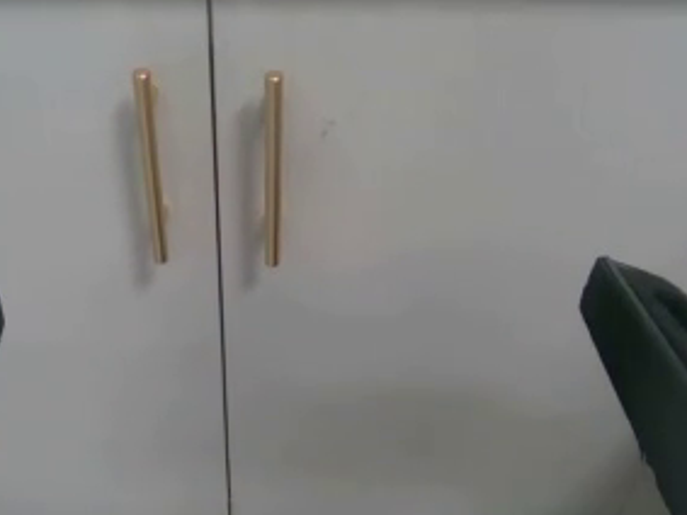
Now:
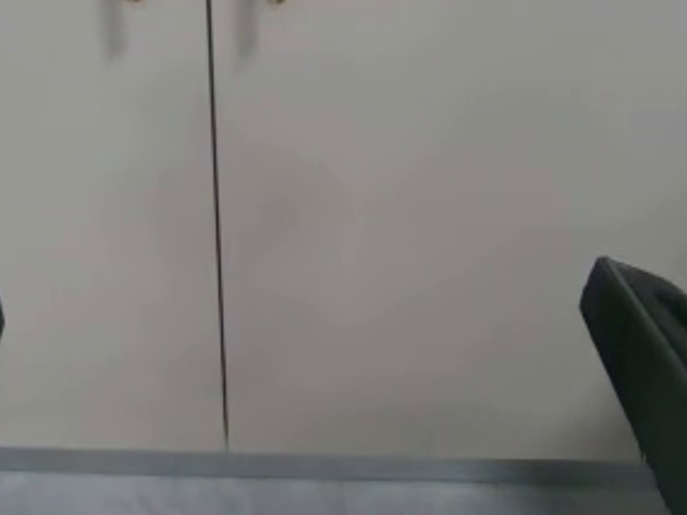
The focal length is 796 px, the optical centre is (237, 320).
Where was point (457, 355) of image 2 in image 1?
[426, 486]
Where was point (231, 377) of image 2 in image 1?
[235, 499]
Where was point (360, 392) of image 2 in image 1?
[345, 511]
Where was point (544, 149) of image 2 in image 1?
[491, 348]
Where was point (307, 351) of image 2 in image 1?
[299, 481]
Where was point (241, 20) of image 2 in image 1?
[245, 264]
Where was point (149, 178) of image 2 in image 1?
[169, 364]
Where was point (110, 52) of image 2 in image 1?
[140, 283]
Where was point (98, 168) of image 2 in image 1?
[127, 358]
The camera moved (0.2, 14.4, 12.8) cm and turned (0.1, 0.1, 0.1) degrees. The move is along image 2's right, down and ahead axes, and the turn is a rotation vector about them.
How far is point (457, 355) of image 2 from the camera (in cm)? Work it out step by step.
Match in image 1: (426, 486)
Lens distortion: small
Without the rotation = (426, 486) rotated by (-0.1, -0.1, -0.1) degrees = (425, 487)
Shift in y = 487 − 355 = 132 px
Pixels from centre = 487 − 320 = 167 px
Depth = (focal length × move down − pixels from centre × move ahead) ÷ shift = (796 × 14.4 − 167 × 12.8) ÷ 132 = (11462.4 − 2137.6) ÷ 132 = 9324.8 ÷ 132 = 70.6 cm
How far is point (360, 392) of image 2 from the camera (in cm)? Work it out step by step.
Match in image 1: (345, 511)
Lens distortion: small
Without the rotation = (345, 511) rotated by (-0.1, -0.1, -0.1) degrees = (344, 512)
Shift in y = 512 − 392 = 120 px
Pixels from centre = 512 − 320 = 192 px
Depth = (focal length × move down − pixels from centre × move ahead) ÷ shift = (796 × 14.4 − 192 × 12.8) ÷ 120 = (11462.4 − 2457.6) ÷ 120 = 9004.8 ÷ 120 = 75.0 cm
